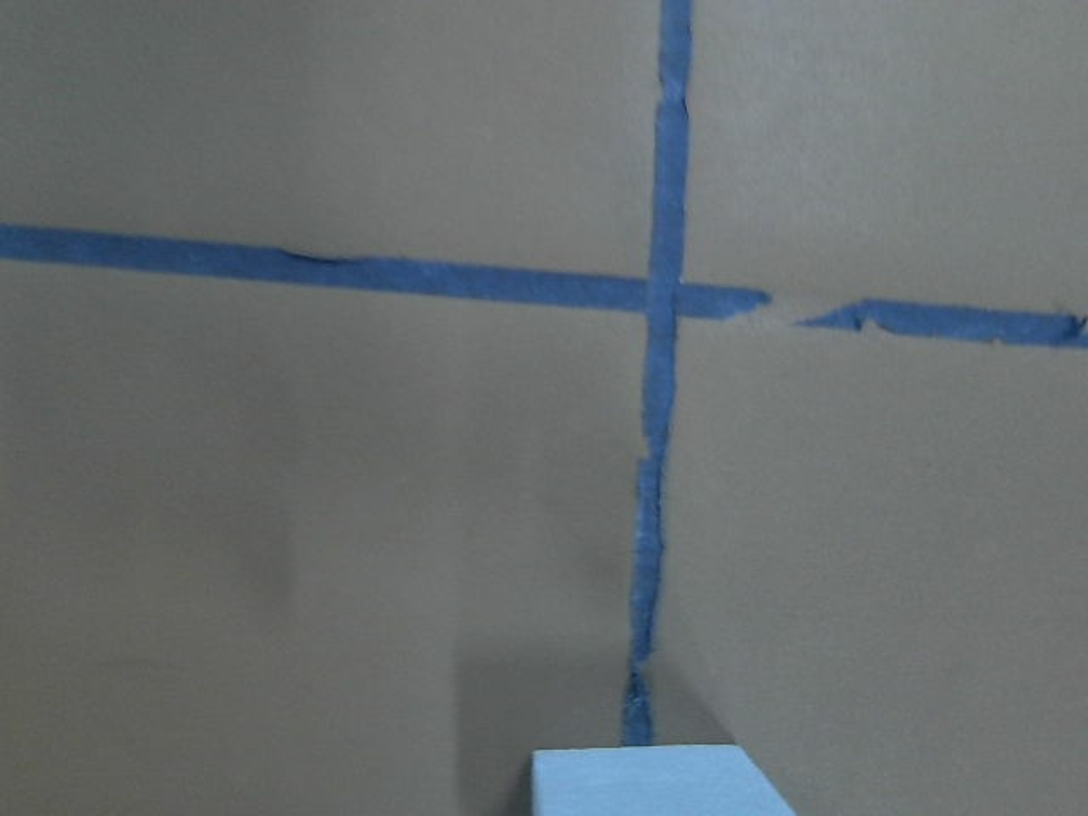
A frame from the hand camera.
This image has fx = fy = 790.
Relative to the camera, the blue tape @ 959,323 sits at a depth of 23.9 centimeters.
